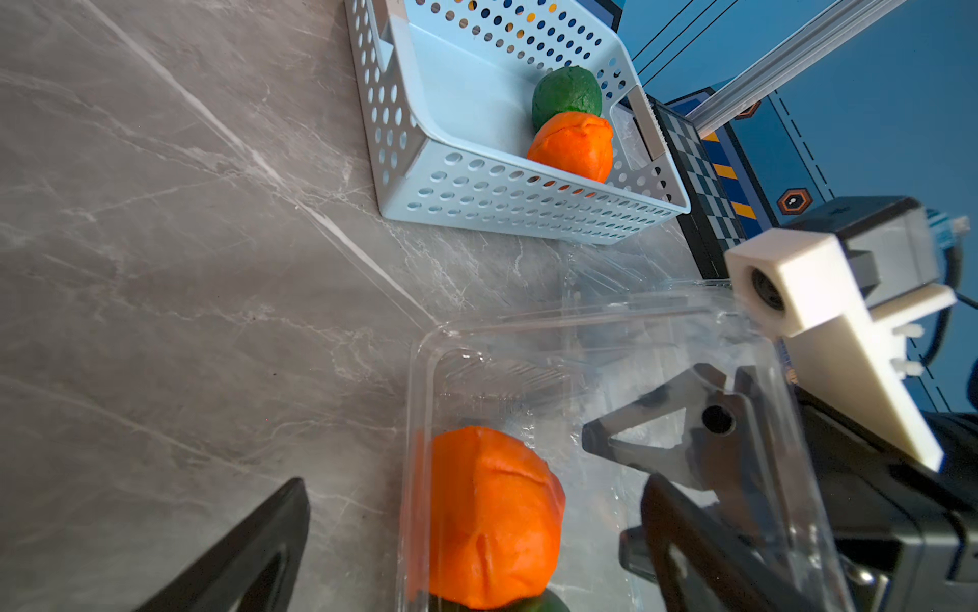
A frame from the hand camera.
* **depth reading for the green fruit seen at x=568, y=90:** 32 cm
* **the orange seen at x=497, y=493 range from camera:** 14 cm
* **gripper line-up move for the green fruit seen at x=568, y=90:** right 8 cm, up 11 cm
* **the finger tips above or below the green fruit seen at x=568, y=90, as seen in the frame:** below
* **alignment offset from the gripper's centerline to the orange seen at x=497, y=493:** right 1 cm, down 4 cm
